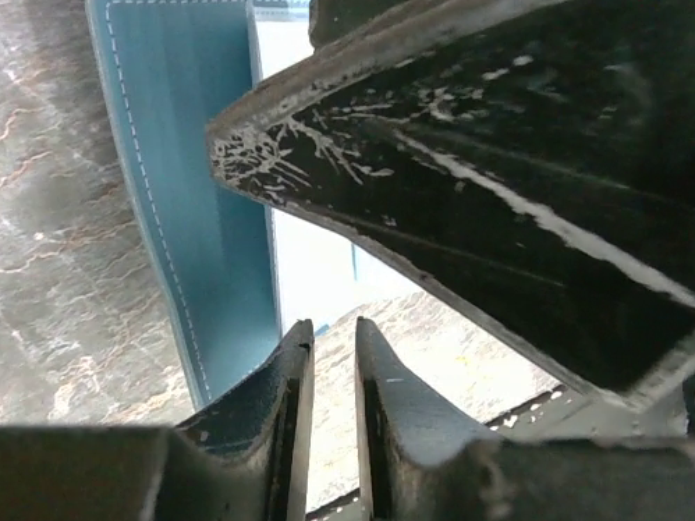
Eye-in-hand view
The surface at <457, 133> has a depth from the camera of 2.8 inches.
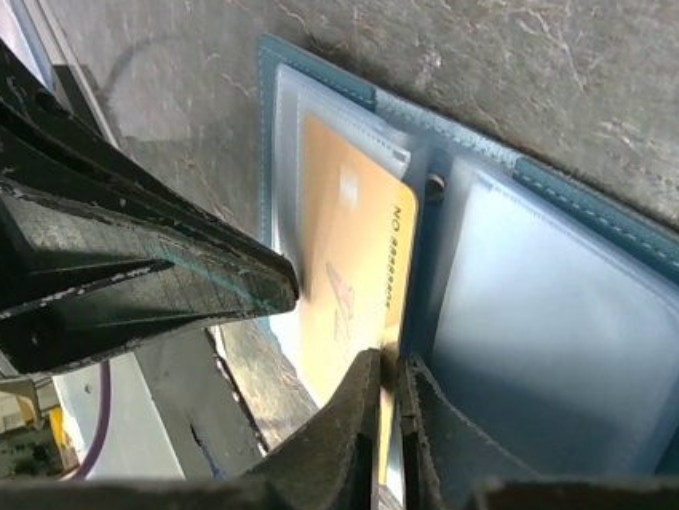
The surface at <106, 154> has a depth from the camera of 6.9 inches.
